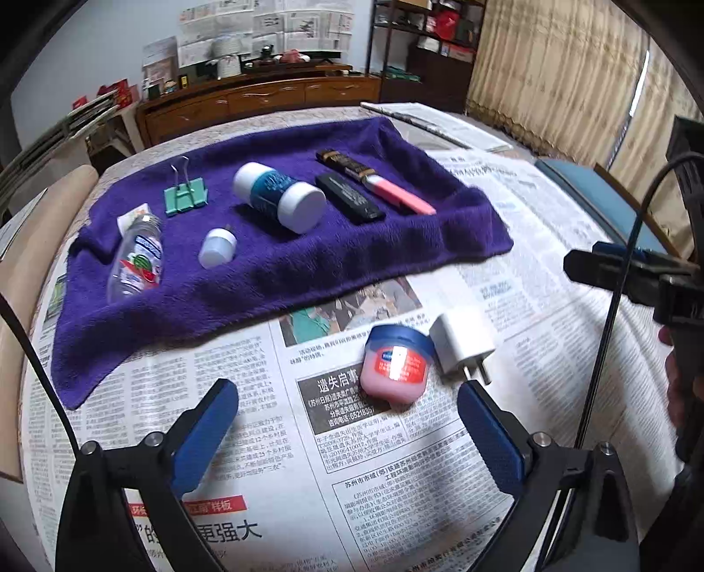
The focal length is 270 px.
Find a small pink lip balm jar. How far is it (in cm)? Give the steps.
Position in the image: (397, 352)
Edges: (386, 399), (405, 326)
Apparent size = √((405 - 386)² + (399 - 326)²) = 75 px
Real size ≈ 3.8 cm
Depth = focal length · real size / apparent size = 270 · 3.8 / 75 = 13.7 cm
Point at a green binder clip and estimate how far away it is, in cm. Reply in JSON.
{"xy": [181, 197], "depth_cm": 20.4}
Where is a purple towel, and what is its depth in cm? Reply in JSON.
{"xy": [277, 271], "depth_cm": 14.0}
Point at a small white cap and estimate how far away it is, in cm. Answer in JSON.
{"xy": [218, 247], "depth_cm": 15.7}
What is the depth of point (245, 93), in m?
1.335
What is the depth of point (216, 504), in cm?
9.5
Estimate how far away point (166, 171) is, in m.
0.221
